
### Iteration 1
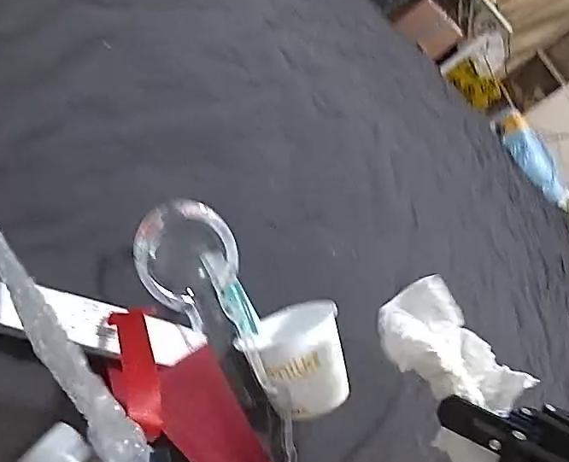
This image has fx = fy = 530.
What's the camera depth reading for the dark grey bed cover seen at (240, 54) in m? 0.574 m

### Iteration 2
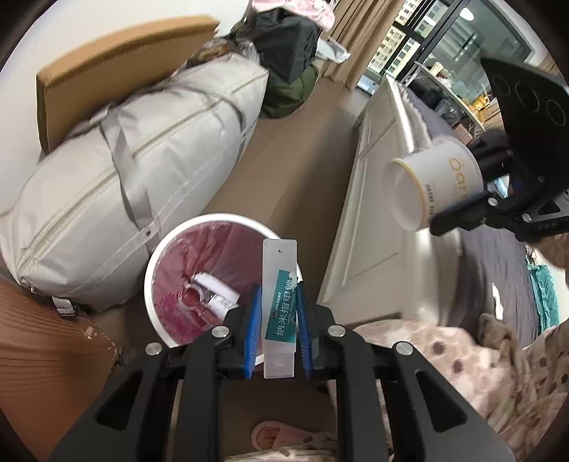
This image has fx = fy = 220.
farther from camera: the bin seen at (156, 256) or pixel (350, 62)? pixel (350, 62)
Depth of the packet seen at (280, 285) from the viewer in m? 0.119 m
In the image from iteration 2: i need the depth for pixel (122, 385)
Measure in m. 0.044 m
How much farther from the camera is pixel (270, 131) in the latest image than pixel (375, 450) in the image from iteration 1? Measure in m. 0.585 m
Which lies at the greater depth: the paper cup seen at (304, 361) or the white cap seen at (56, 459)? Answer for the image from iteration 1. the paper cup
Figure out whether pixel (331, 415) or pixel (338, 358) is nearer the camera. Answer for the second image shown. pixel (338, 358)
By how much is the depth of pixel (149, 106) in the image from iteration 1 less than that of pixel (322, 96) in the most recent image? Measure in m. 1.026 m
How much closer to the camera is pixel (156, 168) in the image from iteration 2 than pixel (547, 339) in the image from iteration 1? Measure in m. 0.665 m
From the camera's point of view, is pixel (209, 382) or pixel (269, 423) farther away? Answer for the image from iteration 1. pixel (269, 423)
